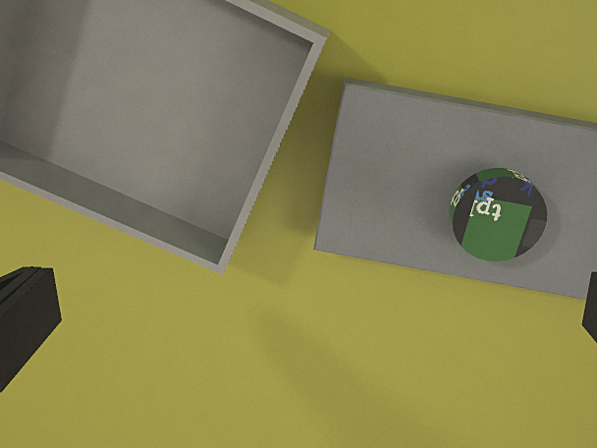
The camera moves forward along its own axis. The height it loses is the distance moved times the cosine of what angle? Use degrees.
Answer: ~24 deg
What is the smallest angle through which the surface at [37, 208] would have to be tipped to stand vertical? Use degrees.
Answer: ~90 deg
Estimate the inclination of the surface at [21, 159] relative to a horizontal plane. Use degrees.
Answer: ~90 deg
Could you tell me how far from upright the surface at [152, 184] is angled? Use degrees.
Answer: ~90 deg
